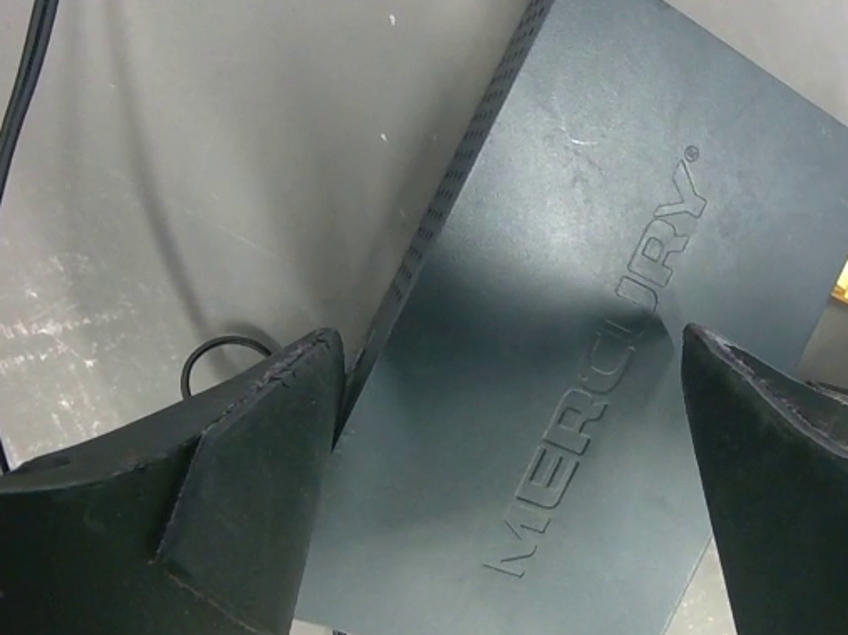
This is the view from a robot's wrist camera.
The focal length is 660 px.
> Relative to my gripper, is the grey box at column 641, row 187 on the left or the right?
right
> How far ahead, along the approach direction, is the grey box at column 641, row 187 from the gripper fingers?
around 3 centimeters
